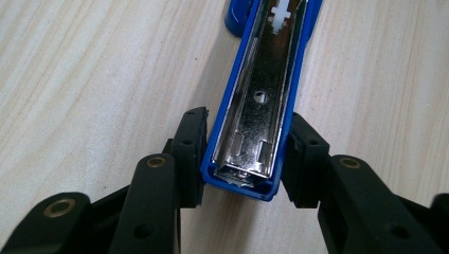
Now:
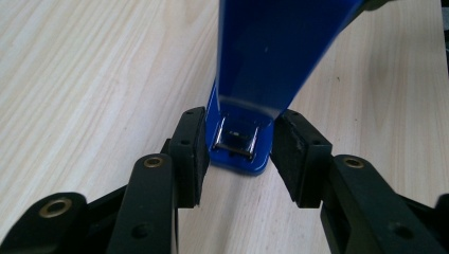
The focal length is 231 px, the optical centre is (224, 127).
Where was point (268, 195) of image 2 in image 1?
[307, 71]
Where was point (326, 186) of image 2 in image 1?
on the gripper
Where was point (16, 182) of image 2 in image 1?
[13, 41]
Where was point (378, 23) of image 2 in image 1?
out of view
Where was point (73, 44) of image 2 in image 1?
out of view
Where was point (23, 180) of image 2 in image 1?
[22, 39]
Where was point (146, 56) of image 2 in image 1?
out of view
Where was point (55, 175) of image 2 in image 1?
[59, 36]
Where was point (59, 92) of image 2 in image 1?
out of view
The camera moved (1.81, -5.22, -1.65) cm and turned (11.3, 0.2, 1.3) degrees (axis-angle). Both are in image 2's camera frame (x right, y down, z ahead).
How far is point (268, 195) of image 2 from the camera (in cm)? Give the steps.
In image 1: (307, 71)
Lens distortion: small
Corrected for the turn = (307, 71) rotated by (-11.3, -0.2, -1.3) degrees = (303, 116)
Parallax in y = 116 - 195 = -79 px
Pixels from centre = 116 - 127 = -11 px
Depth = (focal length * move down - pixels from centre * move ahead) / parallax = (231 * (-5.22) - (-11) * (-1.65)) / (-79) = (-1205.82 - 18.15) / (-79) = -1223.97 / (-79) = 15.5 cm
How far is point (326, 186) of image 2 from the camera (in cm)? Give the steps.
In image 1: it moves with the camera, so can't triangulate
Estimated depth ~ 7.0 cm
